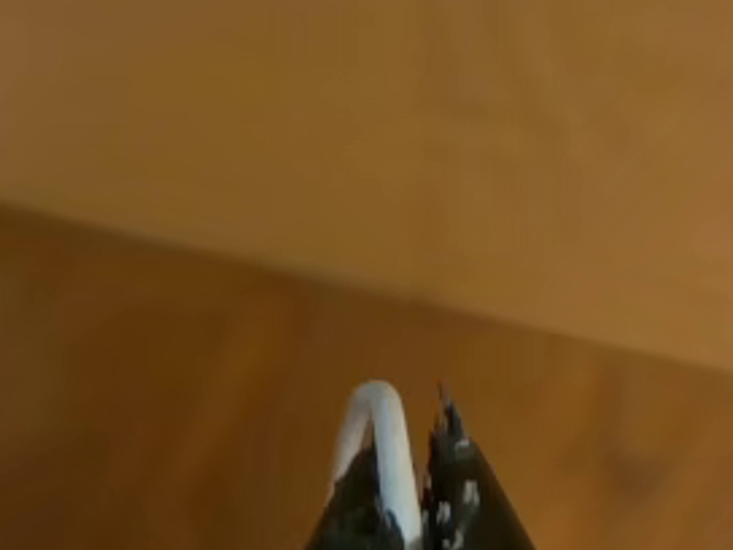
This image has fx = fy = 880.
**Question:** Please give distance of pixel (596, 265) from pixel (634, 195). [cm]
**Answer:** 6.0

**Question:** Tell me the distance from the viewpoint to pixel (57, 128). [cm]
**Answer:** 56.9

**Question:** I'd like the distance from the camera to pixel (462, 31). [cm]
**Answer:** 40.8

**Question:** Checking: how far is pixel (373, 281) from my camera right now, in cm?
**Answer:** 57.9

**Question:** how far is it pixel (114, 327) to pixel (373, 281)
[cm]
**Answer:** 17.4

**Question:** If you measured from the camera, would pixel (634, 195) or pixel (114, 327) be closer?
**Answer:** pixel (634, 195)

**Question:** Say how far pixel (109, 128) is from pixel (57, 128). [cm]
**Answer:** 4.2

**Question:** Looking at this photo, what's the depth of pixel (596, 265), in cm?
**Answer:** 49.6

